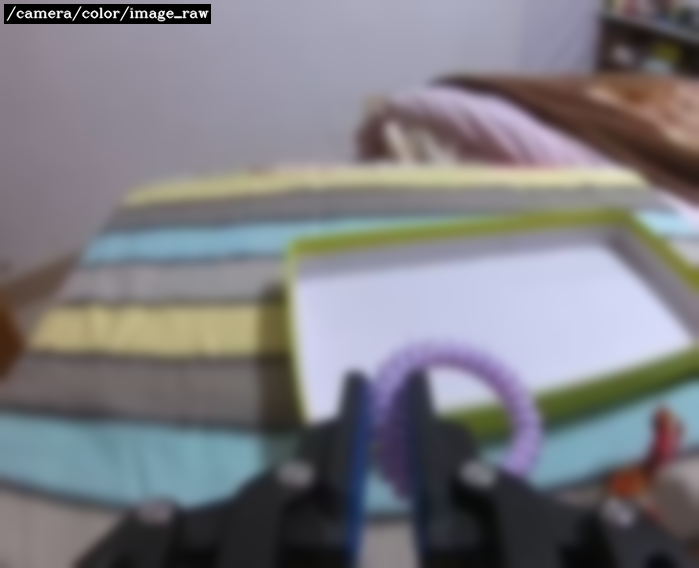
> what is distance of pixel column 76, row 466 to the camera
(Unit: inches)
About 8 inches from the camera.
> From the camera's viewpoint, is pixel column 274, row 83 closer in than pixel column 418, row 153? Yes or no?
no
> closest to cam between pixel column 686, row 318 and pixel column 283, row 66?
Going with pixel column 686, row 318.
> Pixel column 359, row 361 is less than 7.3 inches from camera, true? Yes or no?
no
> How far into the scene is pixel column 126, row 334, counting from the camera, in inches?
It's roughly 11 inches from the lens.
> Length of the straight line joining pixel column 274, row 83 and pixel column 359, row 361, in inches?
The distance is about 47 inches.
